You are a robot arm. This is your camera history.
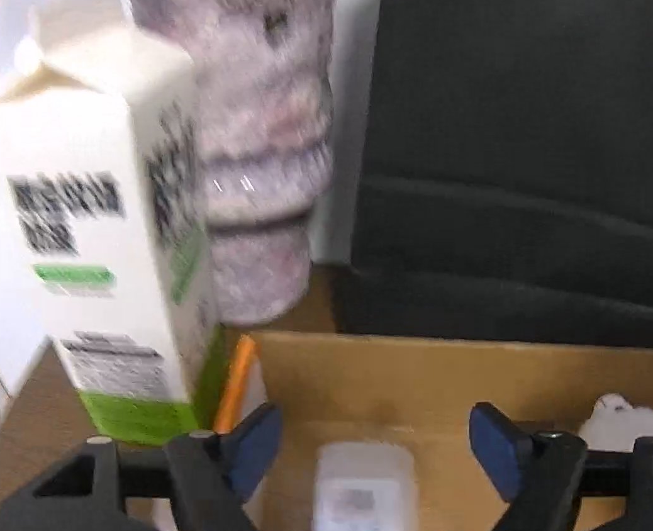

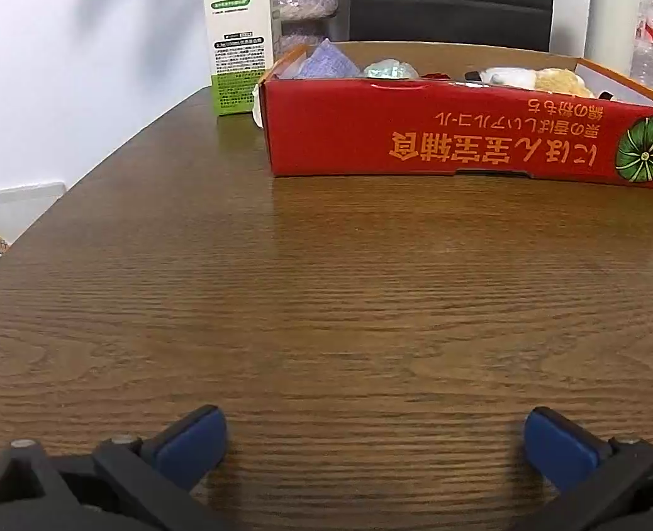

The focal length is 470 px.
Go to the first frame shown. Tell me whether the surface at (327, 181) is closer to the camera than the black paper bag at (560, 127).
nope
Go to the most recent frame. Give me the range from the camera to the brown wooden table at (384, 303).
Around 20.9 centimeters.
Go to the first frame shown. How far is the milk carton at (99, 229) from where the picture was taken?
That's 16.6 centimeters.
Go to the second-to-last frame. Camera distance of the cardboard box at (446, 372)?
Maybe 24.3 centimeters.
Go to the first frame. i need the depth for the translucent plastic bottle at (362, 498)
Around 16.7 centimeters.
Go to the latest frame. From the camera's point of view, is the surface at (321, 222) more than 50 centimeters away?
nope
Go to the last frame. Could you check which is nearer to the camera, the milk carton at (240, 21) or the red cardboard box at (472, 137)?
It looks like the red cardboard box is nearer.
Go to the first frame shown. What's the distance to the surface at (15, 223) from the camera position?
The camera is 16.5 centimeters from the surface at (15, 223).
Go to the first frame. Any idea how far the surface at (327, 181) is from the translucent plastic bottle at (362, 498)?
About 19.8 centimeters, straight-line.
